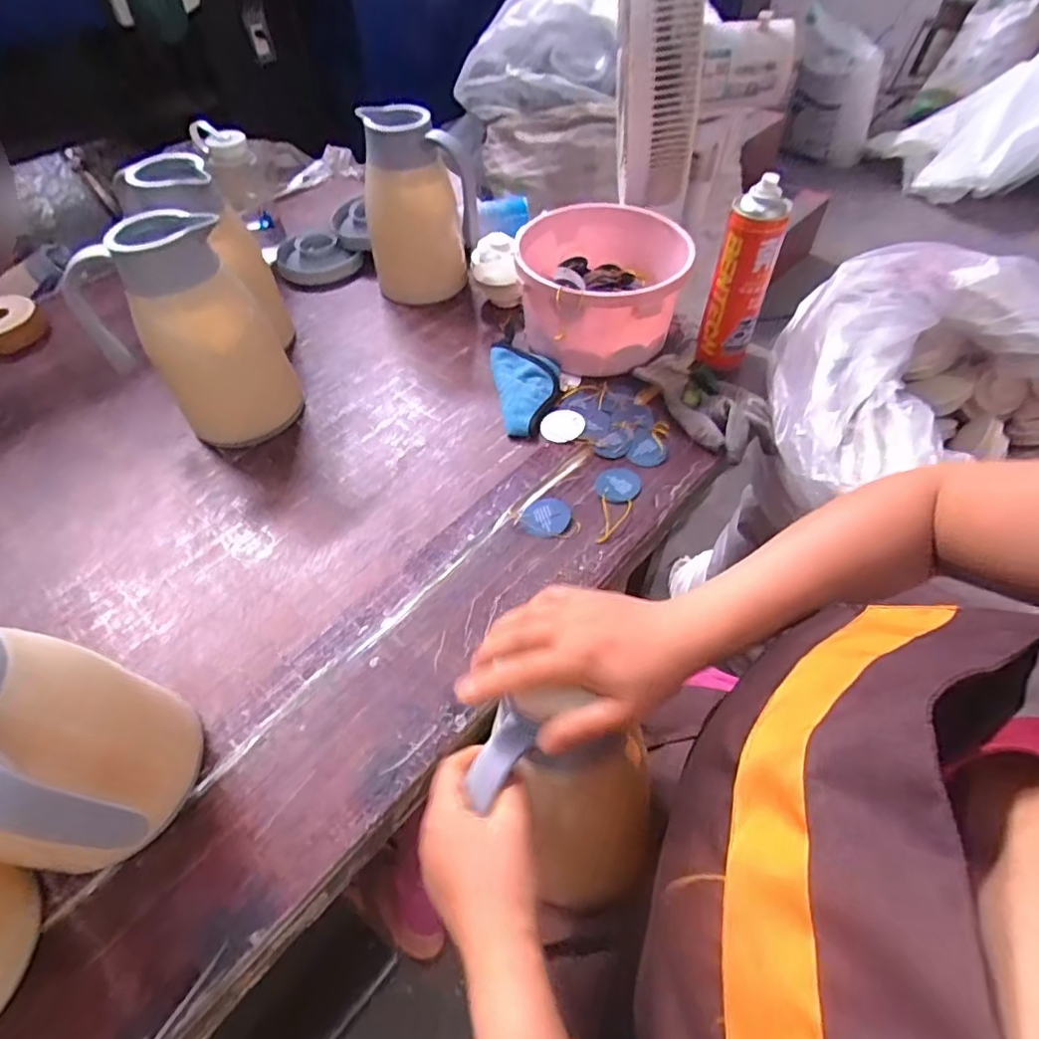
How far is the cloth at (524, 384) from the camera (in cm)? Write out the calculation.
Edges: (501, 341), (524, 439)
Real size ~ 13.3 cm
Apparent size = sqrt((524 - 501)**2 + (439 - 341)**2) = 101 px
Focal length ~ 570 px
Distance from the camera = focal length * real size / apparent size = 570 * 13.3 / 101 = 75.1 cm
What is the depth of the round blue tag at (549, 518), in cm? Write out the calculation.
Edges: (520, 518), (572, 518)
Real size ~ 5.9 cm
Apparent size = 572 - 520 = 52 px
Distance from the camera = focal length * real size / apparent size = 570 * 5.9 / 52 = 64.7 cm
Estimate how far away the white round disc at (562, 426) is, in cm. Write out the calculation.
Edges: (539, 426), (585, 426)
Real size ~ 5.8 cm
Apparent size = 585 - 539 = 46 px
Distance from the camera = focal length * real size / apparent size = 570 * 5.8 / 46 = 71.9 cm
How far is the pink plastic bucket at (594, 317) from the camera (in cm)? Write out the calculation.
Edges: (515, 262), (694, 262)
Real size ~ 24.6 cm
Apparent size = 694 - 515 = 179 px
Distance from the camera = focal length * real size / apparent size = 570 * 24.6 / 179 = 78.3 cm
